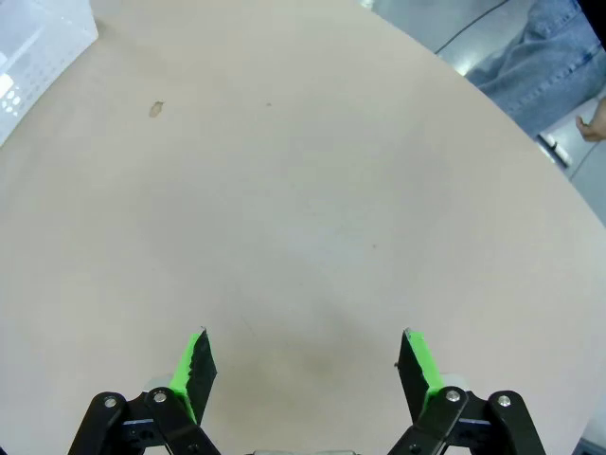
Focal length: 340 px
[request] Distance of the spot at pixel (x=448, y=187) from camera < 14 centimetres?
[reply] No
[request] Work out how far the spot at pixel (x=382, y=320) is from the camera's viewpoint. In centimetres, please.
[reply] Approximately 25.8 centimetres
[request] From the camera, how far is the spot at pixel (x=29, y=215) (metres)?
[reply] Approximately 0.230 metres
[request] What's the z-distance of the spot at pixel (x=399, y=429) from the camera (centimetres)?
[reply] Approximately 24.6 centimetres
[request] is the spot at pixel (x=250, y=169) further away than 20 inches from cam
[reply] No
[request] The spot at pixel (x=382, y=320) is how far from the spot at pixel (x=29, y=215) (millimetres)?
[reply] Approximately 311 millimetres
